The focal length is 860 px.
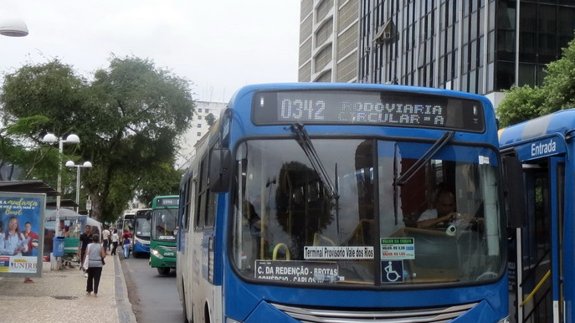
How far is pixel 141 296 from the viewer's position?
23366 mm

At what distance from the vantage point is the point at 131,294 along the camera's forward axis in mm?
23786

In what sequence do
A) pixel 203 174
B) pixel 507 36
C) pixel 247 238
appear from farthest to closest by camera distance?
pixel 507 36
pixel 203 174
pixel 247 238

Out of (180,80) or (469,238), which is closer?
(469,238)

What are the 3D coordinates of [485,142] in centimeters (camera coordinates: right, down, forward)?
(168, -16, 728)

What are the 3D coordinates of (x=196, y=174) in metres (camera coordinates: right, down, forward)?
(-1.29, 0.19, 12.35)

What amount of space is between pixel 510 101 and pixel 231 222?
23.1m

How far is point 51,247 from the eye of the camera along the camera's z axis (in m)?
35.2

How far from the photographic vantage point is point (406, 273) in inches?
264

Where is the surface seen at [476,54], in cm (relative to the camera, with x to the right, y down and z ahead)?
(908, -512, 4130)

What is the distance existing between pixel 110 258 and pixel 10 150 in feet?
67.9

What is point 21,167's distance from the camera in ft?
108

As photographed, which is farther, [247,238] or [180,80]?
[180,80]

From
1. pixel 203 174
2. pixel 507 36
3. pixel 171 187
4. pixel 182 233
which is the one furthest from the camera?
pixel 171 187

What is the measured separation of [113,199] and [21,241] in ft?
147

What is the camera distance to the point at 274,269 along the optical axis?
6.70 m

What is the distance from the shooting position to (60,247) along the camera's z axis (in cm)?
3432

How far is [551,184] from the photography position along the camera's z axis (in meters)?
7.63

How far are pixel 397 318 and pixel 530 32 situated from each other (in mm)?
35338

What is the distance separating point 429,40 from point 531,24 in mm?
8987

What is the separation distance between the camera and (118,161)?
5496cm

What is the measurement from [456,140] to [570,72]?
16581mm

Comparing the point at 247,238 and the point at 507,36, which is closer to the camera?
the point at 247,238
